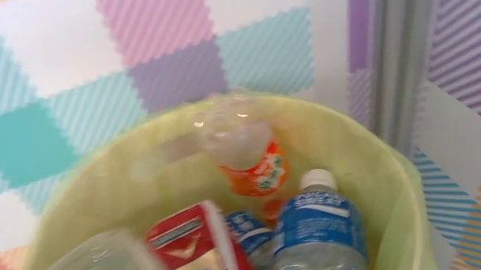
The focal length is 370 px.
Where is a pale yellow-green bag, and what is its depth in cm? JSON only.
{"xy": [100, 199], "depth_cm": 33.8}
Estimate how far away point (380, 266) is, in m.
0.24
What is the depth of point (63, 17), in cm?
30.7
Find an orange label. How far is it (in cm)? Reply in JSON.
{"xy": [262, 179], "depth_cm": 31.7}
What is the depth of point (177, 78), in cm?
36.1
